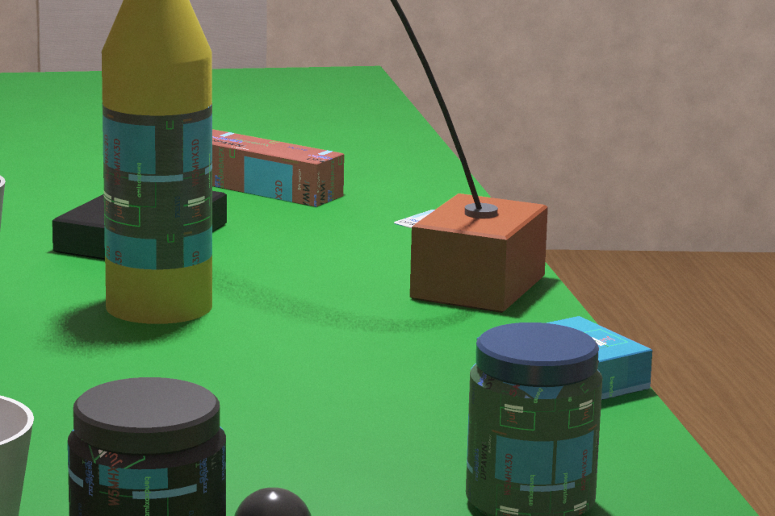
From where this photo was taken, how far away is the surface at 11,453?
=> 1.11 m
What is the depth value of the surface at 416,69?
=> 4.36 m
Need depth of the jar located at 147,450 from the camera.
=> 1.06 m
